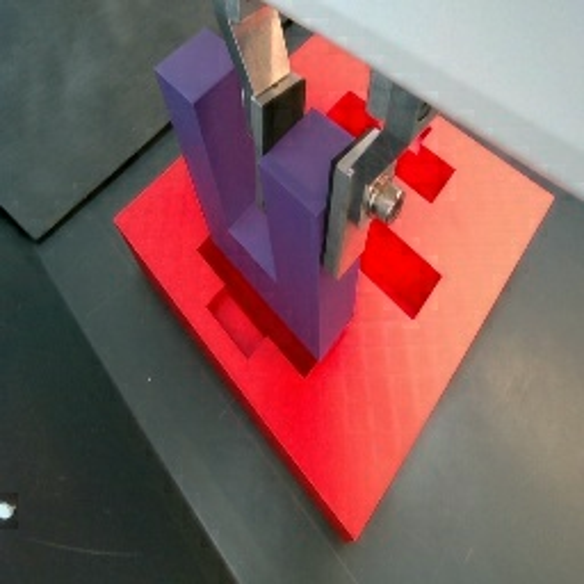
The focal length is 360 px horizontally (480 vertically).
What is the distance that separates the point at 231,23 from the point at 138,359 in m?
0.216

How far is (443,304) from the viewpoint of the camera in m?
0.227

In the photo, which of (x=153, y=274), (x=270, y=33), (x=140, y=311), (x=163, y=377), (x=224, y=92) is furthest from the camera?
(x=140, y=311)

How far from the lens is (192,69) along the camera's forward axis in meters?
0.165

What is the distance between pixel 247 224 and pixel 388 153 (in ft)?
0.378

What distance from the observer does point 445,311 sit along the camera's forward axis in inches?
8.88

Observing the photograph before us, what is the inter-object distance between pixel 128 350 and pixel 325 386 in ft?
0.542

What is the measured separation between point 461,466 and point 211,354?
0.582 feet

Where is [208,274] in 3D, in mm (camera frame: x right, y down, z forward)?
(-52, -10, 243)

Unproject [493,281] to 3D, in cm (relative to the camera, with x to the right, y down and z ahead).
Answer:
(13.6, -0.6, 23.2)

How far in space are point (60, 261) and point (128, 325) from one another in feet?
0.296

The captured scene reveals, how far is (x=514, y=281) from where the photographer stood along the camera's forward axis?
29.1cm

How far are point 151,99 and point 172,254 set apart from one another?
178 mm

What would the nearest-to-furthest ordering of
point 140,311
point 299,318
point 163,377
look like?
1. point 299,318
2. point 163,377
3. point 140,311

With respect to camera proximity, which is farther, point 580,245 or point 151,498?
point 580,245

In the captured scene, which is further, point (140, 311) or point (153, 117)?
point (153, 117)

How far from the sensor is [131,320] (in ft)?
0.963

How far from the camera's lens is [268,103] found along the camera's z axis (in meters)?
0.131

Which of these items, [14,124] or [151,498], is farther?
[14,124]

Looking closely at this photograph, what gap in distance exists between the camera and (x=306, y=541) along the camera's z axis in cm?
22.7

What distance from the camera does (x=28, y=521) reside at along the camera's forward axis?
0.143 meters

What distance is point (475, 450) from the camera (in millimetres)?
243

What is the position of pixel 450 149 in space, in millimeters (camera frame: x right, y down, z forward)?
(129, -85, 276)
